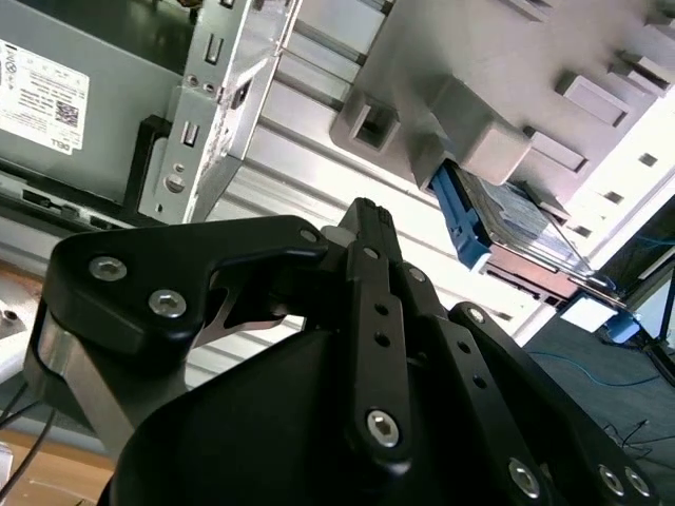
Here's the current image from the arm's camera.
Question: If I'm looking through this camera, how far away is the surface at (180,175) (cm)?
Answer: Around 19.4 cm.

Question: What is the true 3D distance from the surface at (180,175) to the surface at (340,28) (cm)?
Answer: Around 19.2 cm.

Question: Distance from camera: which is greater, the surface at (390,380) or the surface at (380,21)?
Answer: The surface at (380,21).

Question: What's the depth to the surface at (390,35) (cm)?
Answer: Around 30.8 cm.

Question: Please estimate how far the surface at (390,35) lies from the surface at (649,74). In cm, please.
Answer: Around 18.6 cm.

